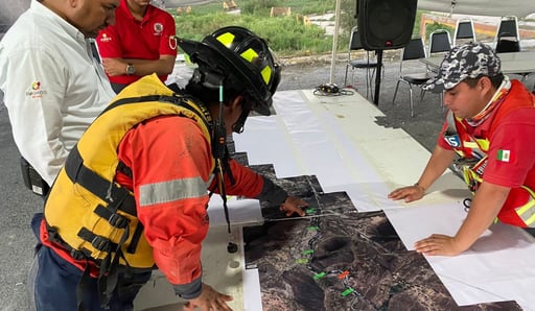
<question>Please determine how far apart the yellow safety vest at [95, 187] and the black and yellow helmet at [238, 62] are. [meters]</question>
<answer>about 0.496 m</answer>
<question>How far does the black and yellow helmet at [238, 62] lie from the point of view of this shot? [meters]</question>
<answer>about 1.433 m</answer>
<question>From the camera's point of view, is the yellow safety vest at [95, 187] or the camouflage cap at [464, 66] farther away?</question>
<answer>the camouflage cap</answer>
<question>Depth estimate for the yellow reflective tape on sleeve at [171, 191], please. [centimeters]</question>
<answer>about 127.3 cm</answer>
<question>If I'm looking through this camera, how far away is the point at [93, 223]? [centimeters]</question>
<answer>about 137.2 cm</answer>
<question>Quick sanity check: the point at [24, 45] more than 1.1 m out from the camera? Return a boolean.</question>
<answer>true</answer>
